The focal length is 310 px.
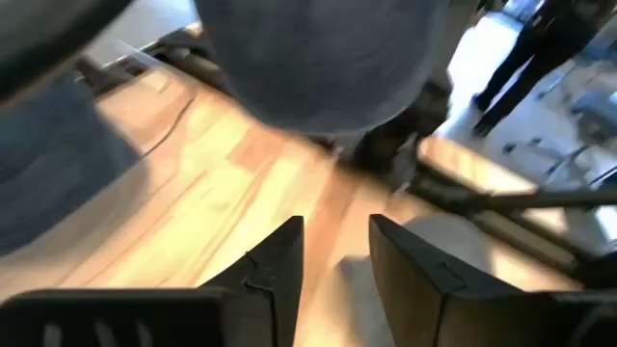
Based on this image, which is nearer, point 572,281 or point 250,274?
point 250,274

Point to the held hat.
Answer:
[328,67]

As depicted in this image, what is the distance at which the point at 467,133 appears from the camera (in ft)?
7.754

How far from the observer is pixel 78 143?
25.1 centimetres

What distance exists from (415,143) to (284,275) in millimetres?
417

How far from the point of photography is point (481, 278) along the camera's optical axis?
0.207ft

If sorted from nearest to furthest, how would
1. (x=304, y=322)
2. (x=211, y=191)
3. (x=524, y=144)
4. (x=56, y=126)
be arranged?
(x=56, y=126), (x=304, y=322), (x=211, y=191), (x=524, y=144)

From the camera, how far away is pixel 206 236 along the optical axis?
0.335m

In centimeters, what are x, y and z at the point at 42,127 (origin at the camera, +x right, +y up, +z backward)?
(-19.2, 3.6, -22.1)

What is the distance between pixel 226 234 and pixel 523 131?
10.040 feet

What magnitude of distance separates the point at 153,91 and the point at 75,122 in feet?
0.726

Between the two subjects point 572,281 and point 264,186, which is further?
point 572,281

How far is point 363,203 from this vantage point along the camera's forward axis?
0.432 metres

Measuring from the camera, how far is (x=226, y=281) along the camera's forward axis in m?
0.063

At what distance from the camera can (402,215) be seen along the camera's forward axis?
44.0cm

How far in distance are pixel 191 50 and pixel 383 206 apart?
0.396 m

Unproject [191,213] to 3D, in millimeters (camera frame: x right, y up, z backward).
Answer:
(-133, -40, -347)

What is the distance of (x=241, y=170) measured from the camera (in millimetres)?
407
